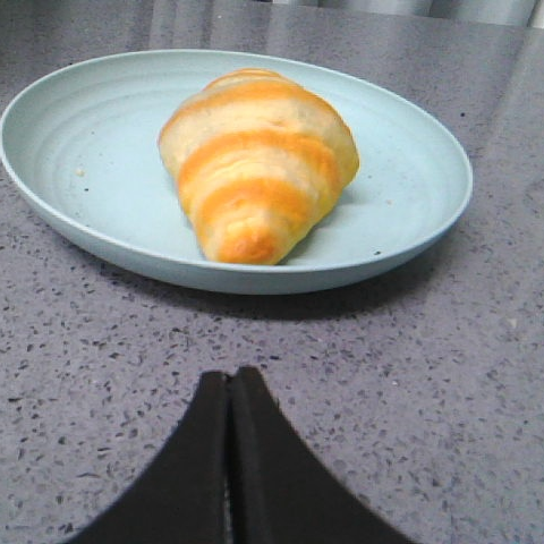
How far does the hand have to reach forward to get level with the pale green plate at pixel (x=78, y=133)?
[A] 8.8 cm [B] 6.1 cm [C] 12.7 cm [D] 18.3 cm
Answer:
D
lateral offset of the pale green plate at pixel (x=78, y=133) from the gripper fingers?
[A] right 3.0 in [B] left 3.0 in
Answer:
B
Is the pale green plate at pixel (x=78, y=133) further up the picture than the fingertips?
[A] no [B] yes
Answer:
B
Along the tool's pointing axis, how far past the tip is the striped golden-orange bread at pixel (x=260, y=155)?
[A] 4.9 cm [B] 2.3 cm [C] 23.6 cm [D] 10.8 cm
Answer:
D
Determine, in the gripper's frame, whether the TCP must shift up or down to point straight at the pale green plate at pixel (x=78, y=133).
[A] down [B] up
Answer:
B
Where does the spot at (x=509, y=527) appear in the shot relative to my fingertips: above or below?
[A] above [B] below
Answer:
B
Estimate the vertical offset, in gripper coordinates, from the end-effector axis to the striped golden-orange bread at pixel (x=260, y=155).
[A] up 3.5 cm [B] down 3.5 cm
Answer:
A
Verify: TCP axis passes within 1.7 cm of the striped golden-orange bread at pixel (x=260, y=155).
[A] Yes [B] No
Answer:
B
